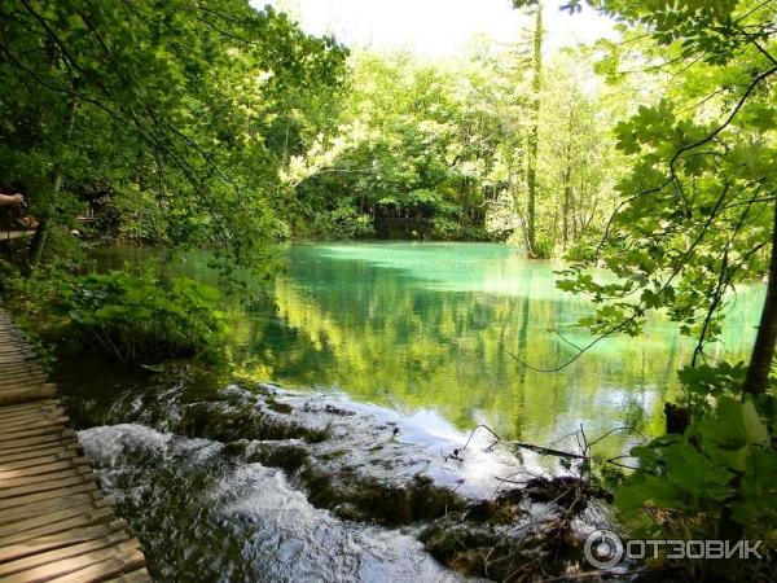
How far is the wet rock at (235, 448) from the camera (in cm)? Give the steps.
Edge pixels: (221, 452), (249, 445)
Physical size ~ 26.0 cm
Size in pixels = sqrt((249 - 221)**2 + (452 - 445)**2) = 29 px
Focal length ~ 540 px
Distance = focal length * physical size / size in pixels = 540 * 26.0 / 29 = 484.1 cm
